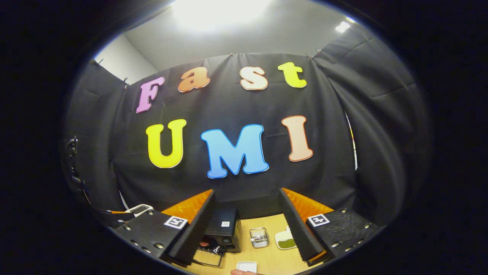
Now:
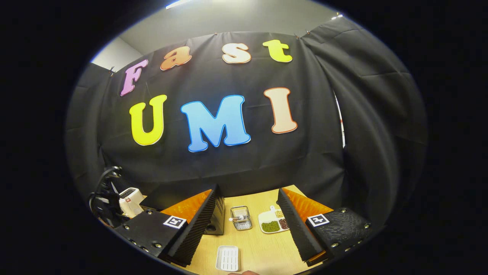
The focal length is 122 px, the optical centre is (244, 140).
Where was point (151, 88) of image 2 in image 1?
[169, 110]
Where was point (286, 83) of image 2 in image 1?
[302, 110]
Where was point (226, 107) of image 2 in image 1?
[246, 137]
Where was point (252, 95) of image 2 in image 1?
[270, 124]
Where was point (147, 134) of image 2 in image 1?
[165, 157]
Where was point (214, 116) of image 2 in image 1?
[234, 145]
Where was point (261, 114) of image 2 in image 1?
[279, 143]
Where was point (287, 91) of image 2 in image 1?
[303, 119]
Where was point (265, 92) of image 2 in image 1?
[283, 121]
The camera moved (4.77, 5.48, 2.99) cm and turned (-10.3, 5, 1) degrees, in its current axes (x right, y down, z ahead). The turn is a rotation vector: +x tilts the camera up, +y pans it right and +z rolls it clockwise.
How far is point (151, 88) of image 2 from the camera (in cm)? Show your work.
Same point in image 1: (169, 110)
Lens distortion: too large to triangulate
Estimated depth ~ 54.1 cm
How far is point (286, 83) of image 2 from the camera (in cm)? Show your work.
Same point in image 1: (302, 110)
Lens distortion: too large to triangulate
Estimated depth ~ 66.8 cm
